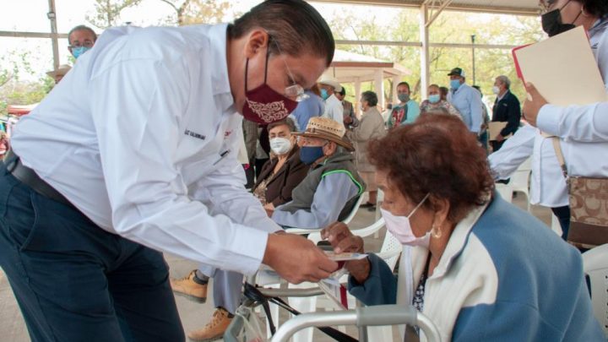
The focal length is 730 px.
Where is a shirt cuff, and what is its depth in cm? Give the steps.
Pixel: (247, 251)
Opposite edges: (236, 268), (258, 230)
Apparent size = √((258 − 236)² + (268 − 230)²) = 44 px
Real size ≈ 7.7 cm
Distance = focal length × real size / apparent size = 730 × 7.7 / 44 = 127.8 cm
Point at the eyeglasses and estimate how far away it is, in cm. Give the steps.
Pixel: (295, 86)
Opposite edges: (269, 34), (301, 100)
Apparent size = √((301 − 269)² + (100 − 34)²) = 73 px
Real size ≈ 14.4 cm
Distance = focal length × real size / apparent size = 730 × 14.4 / 73 = 144.0 cm
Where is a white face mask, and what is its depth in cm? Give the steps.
Pixel: (404, 227)
Opposite edges: (381, 208), (427, 247)
Apparent size = √((427 − 381)² + (247 − 208)²) = 60 px
Real size ≈ 12.3 cm
Distance = focal length × real size / apparent size = 730 × 12.3 / 60 = 149.7 cm
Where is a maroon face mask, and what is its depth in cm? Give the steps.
Pixel: (265, 101)
Opposite edges: (245, 63), (276, 121)
Apparent size = √((276 − 245)² + (121 − 63)²) = 66 px
Real size ≈ 13.1 cm
Distance = focal length × real size / apparent size = 730 × 13.1 / 66 = 144.9 cm
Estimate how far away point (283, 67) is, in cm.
138.1
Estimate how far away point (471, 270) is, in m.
1.305
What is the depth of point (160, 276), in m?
1.631
